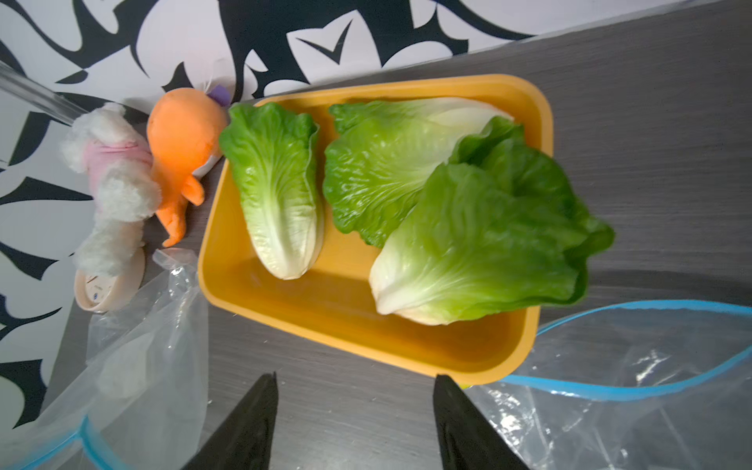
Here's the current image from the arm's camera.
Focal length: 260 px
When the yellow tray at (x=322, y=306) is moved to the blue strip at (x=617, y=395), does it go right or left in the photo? right
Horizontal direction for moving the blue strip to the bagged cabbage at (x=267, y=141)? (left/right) left
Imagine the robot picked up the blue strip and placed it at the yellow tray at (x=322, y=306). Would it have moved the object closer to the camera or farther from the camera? farther
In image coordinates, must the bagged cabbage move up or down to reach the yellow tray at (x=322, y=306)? down
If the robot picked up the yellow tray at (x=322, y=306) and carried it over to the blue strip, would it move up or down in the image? down
